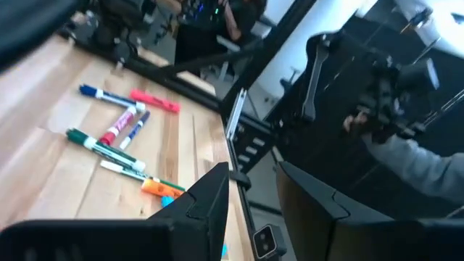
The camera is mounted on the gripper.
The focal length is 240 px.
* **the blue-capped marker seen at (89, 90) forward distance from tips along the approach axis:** 33.6 centimetres
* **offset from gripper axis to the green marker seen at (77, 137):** left 24.1 centimetres, down 6.8 centimetres
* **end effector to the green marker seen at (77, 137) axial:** 22.4 centimetres
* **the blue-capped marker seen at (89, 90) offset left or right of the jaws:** left 27.9 centimetres
